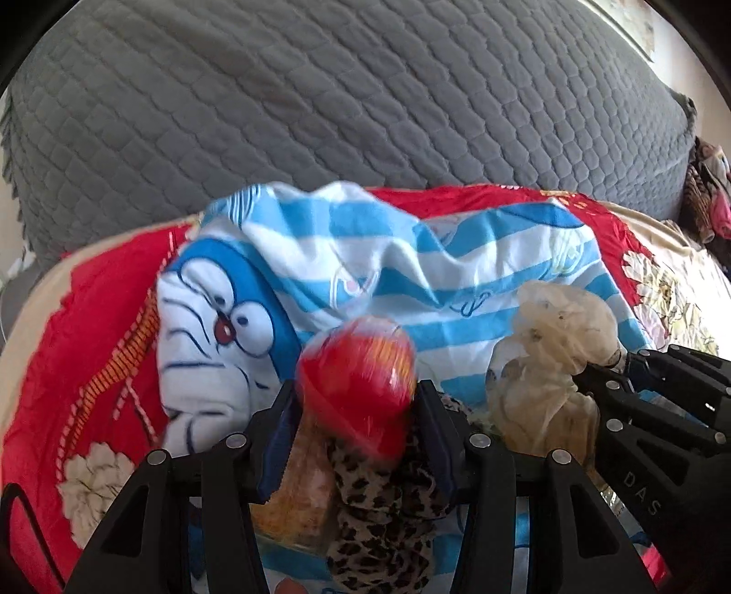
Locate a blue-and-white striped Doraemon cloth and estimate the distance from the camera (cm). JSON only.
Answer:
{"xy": [366, 256], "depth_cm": 15.6}

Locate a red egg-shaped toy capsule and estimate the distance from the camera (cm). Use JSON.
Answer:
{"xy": [357, 389], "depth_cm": 9.6}

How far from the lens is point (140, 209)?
31.0cm

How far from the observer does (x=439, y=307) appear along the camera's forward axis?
17.6cm

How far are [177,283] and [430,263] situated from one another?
14.1 centimetres

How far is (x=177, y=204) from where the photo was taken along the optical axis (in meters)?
0.33

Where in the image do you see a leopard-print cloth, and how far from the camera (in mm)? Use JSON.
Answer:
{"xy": [389, 512], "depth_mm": 86}

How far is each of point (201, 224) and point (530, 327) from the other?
0.594 feet

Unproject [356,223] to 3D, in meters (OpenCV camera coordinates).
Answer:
(-0.003, -0.050, 0.152)

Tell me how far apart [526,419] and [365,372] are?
6.8 cm

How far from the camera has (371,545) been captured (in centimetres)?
7.8

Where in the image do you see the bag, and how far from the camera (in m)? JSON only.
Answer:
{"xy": [548, 347], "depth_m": 0.090}

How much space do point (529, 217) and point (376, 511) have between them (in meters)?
0.18

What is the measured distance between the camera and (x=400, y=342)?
114 millimetres

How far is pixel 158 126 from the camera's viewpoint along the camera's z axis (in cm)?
24.7

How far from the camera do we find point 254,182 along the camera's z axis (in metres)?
0.34

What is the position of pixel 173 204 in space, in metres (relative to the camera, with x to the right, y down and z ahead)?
(-0.277, -0.159, 0.326)

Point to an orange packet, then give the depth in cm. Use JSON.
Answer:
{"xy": [297, 503], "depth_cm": 9.4}

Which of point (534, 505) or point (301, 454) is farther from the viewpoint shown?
point (301, 454)

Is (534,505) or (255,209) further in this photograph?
(255,209)

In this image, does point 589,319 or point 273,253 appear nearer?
point 589,319

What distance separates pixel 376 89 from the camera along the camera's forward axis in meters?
0.29
